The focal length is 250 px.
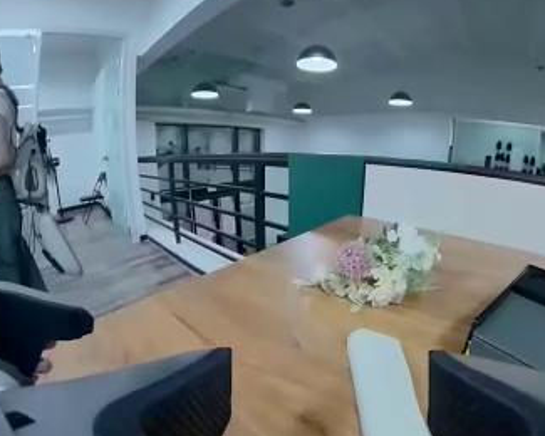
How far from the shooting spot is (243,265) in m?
0.569

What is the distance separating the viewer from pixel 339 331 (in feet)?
1.113

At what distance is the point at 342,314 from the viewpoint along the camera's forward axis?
37.6cm

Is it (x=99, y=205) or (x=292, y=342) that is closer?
(x=292, y=342)

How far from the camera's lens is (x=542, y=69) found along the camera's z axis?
2.536m

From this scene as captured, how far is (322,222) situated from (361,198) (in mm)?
240

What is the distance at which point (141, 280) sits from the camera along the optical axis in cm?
208.0

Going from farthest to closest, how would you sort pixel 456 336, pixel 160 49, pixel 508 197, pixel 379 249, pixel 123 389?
pixel 160 49 → pixel 508 197 → pixel 379 249 → pixel 456 336 → pixel 123 389

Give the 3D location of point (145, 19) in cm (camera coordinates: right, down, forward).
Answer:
(-151.3, -219.3, 240.6)

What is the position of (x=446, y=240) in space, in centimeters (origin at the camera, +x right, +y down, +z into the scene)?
(51.6, 6.5, 64.2)

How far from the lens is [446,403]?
57mm

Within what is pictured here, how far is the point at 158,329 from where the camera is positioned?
0.369 meters

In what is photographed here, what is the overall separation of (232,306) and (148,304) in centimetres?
15.5

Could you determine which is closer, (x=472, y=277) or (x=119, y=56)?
(x=472, y=277)

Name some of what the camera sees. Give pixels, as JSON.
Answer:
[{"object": "glasses case", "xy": [389, 399]}]

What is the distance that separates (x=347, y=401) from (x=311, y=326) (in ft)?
0.449

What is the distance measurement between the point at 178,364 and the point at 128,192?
10.661 ft

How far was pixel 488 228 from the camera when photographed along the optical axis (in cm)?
59.9
